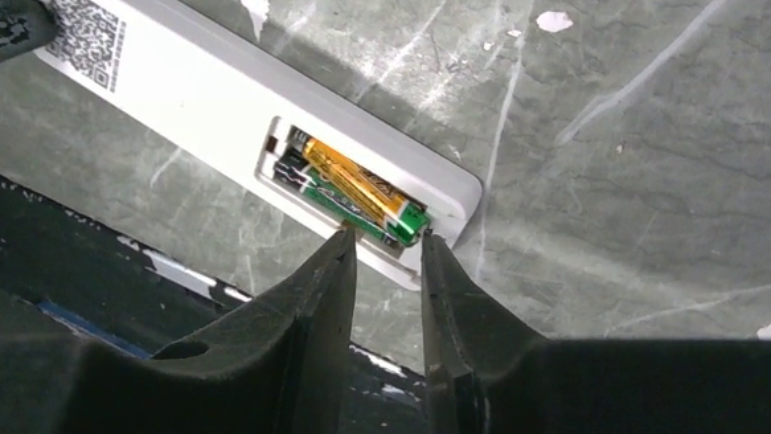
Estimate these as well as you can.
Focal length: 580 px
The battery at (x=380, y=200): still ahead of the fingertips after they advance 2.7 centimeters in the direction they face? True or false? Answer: false
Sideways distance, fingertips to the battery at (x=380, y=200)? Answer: left by 0.2 centimeters
